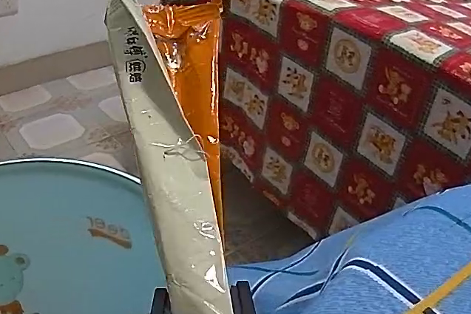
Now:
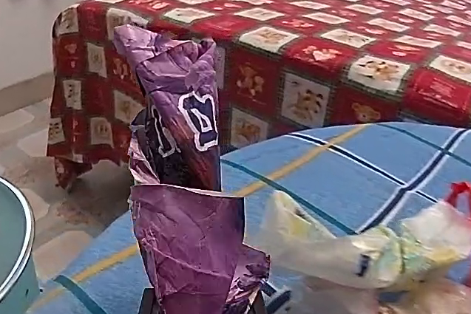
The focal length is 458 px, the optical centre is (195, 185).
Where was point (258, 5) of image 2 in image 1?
[397, 3]
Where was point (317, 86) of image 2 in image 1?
out of view
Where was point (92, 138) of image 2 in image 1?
hidden
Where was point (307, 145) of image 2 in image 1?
out of view
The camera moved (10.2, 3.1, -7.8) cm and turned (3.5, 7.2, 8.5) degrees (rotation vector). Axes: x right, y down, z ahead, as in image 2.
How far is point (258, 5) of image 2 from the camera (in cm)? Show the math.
In image 1: (397, 3)
Lens distortion: too large to triangulate
Depth by eye ≈ 89.1 cm
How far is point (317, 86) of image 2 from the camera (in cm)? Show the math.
In image 1: out of view, so can't triangulate
Depth by eye ≈ 64.7 cm
